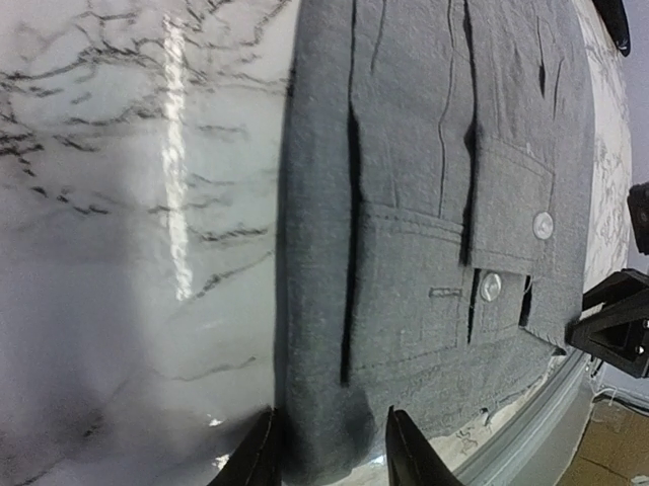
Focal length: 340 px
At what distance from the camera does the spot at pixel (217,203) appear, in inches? The spot at pixel (217,203) appears at a camera distance of 3.1in.
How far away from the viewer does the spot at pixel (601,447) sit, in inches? The spot at pixel (601,447) is at a depth of 53.8in.
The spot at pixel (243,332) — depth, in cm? The camera sees the spot at pixel (243,332) at a depth of 8.6cm.
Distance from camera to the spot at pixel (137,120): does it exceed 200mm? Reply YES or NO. NO
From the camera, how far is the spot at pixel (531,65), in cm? The spot at pixel (531,65) appears at a camera distance of 14.5cm.
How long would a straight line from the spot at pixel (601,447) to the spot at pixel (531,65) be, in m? The Euclidean distance from the spot at pixel (601,447) to the spot at pixel (531,65) measures 2.335m.
